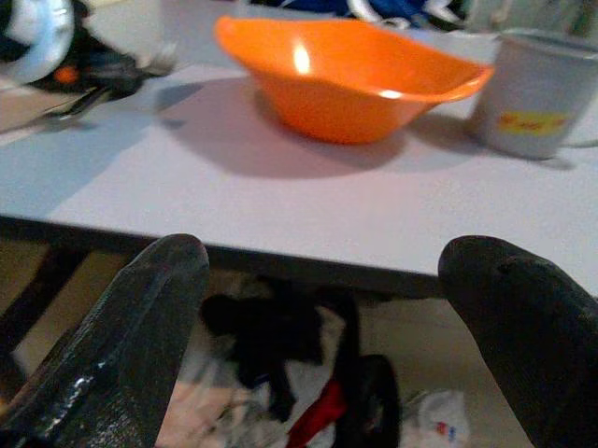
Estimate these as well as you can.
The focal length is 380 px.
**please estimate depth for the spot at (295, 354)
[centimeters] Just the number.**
63.2

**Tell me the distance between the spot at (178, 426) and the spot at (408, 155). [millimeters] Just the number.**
493

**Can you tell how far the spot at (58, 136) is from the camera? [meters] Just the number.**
0.246

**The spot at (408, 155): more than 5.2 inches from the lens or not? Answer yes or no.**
Yes

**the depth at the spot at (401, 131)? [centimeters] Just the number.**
31.3

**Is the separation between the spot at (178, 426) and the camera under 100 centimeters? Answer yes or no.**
Yes

